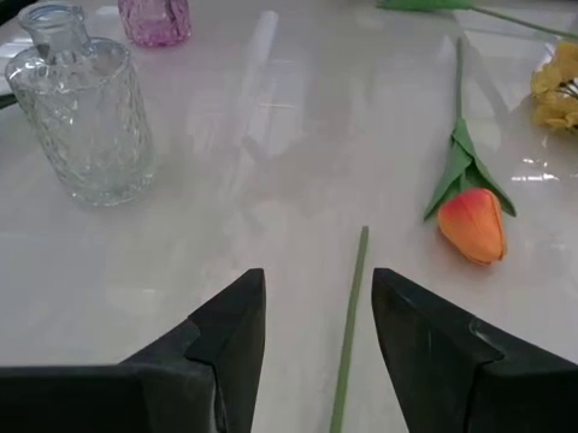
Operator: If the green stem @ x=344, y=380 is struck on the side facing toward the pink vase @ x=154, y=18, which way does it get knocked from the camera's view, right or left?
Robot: right
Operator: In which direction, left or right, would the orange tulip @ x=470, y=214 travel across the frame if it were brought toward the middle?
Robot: left
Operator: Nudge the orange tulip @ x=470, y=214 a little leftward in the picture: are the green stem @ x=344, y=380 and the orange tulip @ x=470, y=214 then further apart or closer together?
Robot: closer together
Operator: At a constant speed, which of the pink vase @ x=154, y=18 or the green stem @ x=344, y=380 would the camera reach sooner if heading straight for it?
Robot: the green stem
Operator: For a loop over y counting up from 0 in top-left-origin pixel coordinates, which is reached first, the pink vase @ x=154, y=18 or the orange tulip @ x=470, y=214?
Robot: the pink vase
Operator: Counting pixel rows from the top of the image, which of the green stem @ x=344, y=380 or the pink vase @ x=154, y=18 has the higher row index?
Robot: the green stem
